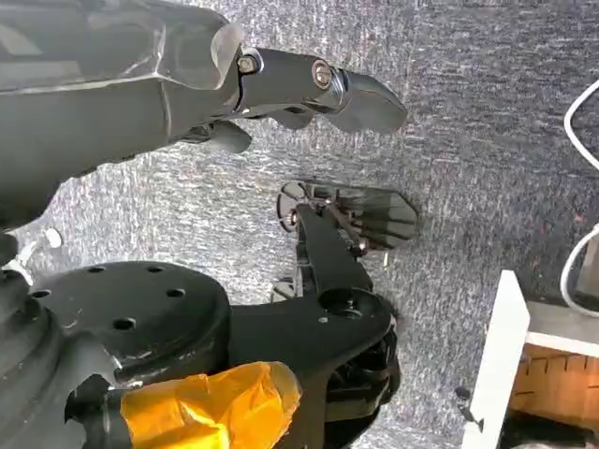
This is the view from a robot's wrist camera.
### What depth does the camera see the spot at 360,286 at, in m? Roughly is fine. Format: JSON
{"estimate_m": 0.33}

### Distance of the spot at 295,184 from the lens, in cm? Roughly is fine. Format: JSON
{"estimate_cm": 69}

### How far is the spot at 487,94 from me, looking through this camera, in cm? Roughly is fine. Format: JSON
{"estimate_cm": 55}

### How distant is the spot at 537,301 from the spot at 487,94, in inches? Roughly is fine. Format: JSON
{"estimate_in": 12}

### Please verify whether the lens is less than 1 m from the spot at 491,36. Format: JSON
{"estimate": true}

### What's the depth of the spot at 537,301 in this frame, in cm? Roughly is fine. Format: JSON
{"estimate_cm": 58}

